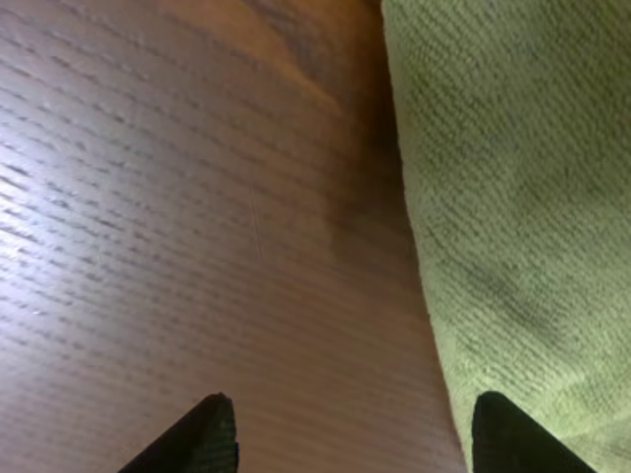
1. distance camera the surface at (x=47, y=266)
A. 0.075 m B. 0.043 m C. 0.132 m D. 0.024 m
C. 0.132 m
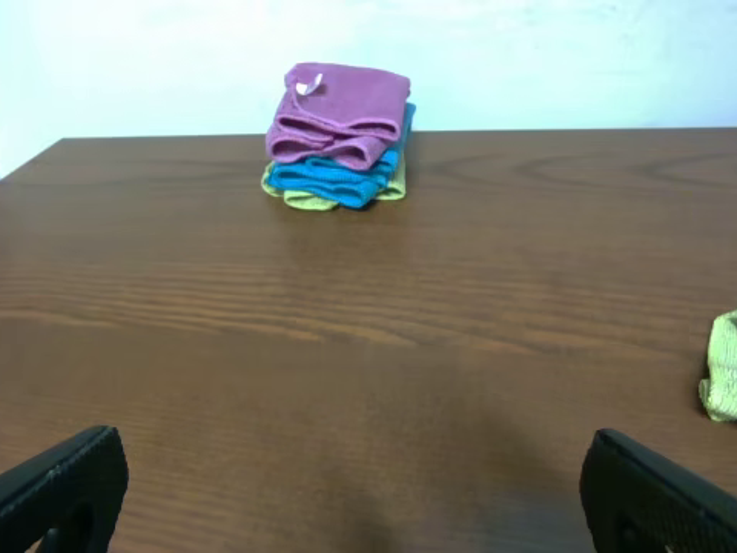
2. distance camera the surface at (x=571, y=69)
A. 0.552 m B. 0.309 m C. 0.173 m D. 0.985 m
A. 0.552 m
